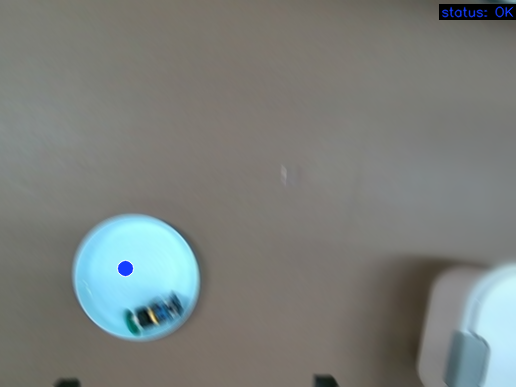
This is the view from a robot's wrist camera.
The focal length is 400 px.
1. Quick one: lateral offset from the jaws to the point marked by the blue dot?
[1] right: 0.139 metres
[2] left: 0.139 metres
2
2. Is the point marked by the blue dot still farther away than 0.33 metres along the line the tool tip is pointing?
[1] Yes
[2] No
1
